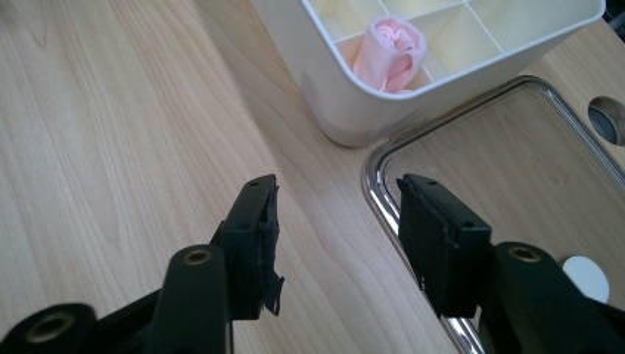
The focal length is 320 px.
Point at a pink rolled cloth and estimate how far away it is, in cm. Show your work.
Position in the image: (391, 50)
Endpoints: (361, 40), (419, 69)
Size in the image = sqrt((419 - 361)^2 + (69 - 40)^2) = 65 px
Real size: about 3.9 cm
Distance from the camera = focal length * real size / size in the image = 320 * 3.9 / 65 = 19.2 cm
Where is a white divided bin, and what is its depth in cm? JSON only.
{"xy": [347, 111], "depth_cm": 17.9}
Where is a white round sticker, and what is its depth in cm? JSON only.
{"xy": [585, 279], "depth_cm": 22.2}
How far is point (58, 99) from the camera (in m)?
0.202
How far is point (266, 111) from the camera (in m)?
0.226
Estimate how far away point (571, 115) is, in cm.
26.8
